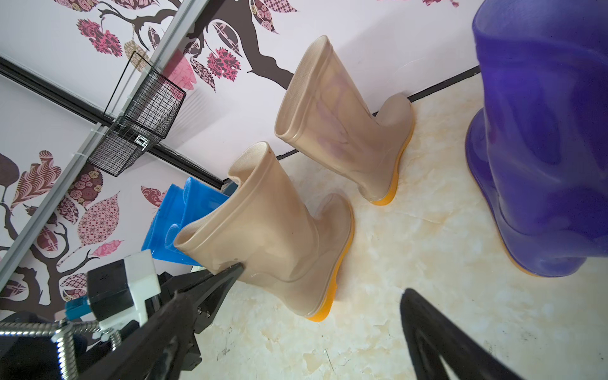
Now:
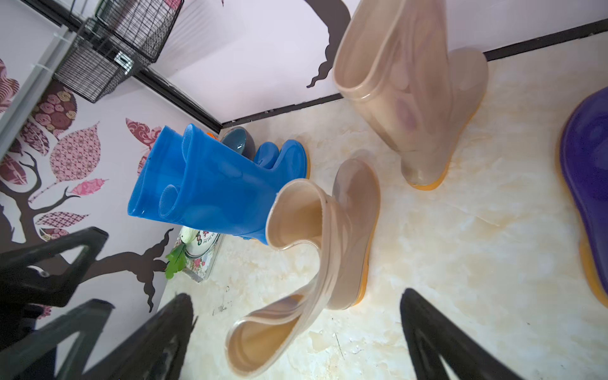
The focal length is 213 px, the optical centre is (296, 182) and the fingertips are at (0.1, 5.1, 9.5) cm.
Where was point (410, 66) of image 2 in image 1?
[328, 115]
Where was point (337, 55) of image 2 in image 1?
[278, 116]
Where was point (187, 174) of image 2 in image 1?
[186, 213]
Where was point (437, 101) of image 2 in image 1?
[363, 135]
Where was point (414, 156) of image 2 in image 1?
[357, 177]
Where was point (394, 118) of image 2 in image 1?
[321, 149]
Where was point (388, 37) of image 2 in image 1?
[301, 100]
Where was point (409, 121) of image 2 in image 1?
[335, 150]
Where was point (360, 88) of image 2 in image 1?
[288, 133]
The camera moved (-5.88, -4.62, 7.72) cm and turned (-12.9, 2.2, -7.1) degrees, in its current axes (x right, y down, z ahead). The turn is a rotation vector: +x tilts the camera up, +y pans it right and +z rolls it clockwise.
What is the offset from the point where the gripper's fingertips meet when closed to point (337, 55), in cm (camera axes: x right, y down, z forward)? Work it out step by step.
Same point in image 1: (278, 116)
Lens distortion: small
Without the rotation = (278, 116) rotated by (12.9, -2.2, 7.1) degrees = (280, 56)
Disparity in x = 280 - 337 = -57 px
Pixels from centre = 280 - 296 = -16 px
Depth = (focal length * move right - pixels from centre * move ahead) / disparity = (213 * (-5.88) - (-16) * 7.72) / (-57) = (-1252.44 - (-123.52)) / (-57) = -1128.92 / (-57) = 19.8 cm
Right of the camera ~ 3.9 cm
Down from the camera ~ -11.0 cm
Offset = (right, down, depth) - fingertips = (3.9, -11.0, 19.8) - (0.1, 5.1, 9.5) = (3.8, -16.1, 10.3) cm
Between the fingers? no
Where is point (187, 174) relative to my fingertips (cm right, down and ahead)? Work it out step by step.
Same point in image 1: (186, 213)
Lens distortion: small, but non-square pixels can throw off triangulation
Depth by eye ~ 26.5 cm
Right of the camera ~ -13.4 cm
Down from the camera ~ -1.0 cm
Offset = (right, down, depth) - fingertips = (-13.4, -1.0, 26.5) - (0.1, 5.1, 9.5) = (-13.5, -6.1, 17.0) cm
Between the fingers? no
